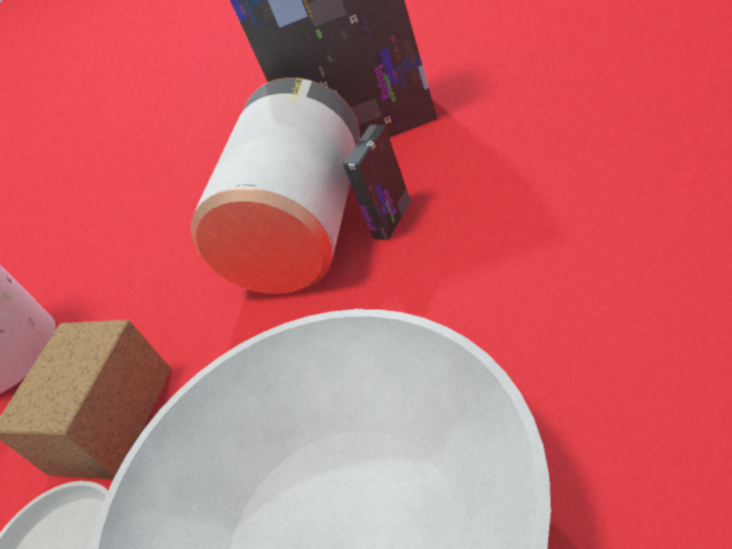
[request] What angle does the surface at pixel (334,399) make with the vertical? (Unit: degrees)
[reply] 50 degrees.
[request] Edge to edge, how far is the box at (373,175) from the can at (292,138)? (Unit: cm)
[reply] 0.8 cm.
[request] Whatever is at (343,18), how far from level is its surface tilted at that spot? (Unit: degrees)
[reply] 90 degrees.
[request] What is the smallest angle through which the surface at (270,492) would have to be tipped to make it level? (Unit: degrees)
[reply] 0 degrees.
